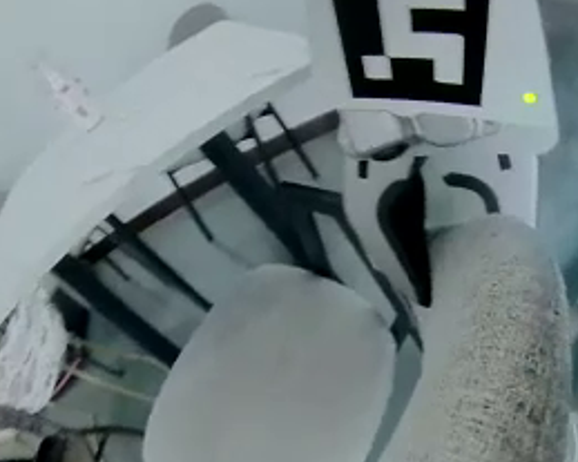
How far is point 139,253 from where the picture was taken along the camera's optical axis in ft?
3.232

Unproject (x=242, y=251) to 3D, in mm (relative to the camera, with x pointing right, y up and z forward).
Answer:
(-204, -84, 1492)

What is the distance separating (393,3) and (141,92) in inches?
25.25

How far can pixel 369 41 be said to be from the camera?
0.119 meters

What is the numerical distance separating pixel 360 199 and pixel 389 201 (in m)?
0.017

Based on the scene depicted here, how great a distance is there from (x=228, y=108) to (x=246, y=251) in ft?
3.729

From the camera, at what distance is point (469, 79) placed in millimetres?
106

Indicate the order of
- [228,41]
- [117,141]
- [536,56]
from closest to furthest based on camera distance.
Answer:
[536,56] < [117,141] < [228,41]

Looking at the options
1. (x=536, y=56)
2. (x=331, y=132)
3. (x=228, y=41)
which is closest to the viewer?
(x=536, y=56)

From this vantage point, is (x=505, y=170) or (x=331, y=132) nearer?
(x=505, y=170)

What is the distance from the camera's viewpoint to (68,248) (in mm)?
373

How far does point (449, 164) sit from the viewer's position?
0.522ft

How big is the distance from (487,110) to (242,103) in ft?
0.990

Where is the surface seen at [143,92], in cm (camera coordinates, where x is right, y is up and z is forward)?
(-27.0, 25.8, 62.6)

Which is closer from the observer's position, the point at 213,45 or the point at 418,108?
the point at 418,108

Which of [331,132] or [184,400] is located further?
[331,132]

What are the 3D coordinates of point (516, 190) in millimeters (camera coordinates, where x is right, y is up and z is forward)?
(110, 25, 144)

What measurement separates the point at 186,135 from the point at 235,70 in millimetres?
144

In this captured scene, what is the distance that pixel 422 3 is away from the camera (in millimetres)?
99

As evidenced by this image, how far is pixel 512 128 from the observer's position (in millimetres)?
133

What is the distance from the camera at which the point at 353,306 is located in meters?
0.496

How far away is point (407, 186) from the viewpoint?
0.581 ft

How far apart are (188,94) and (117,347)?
4.589 ft
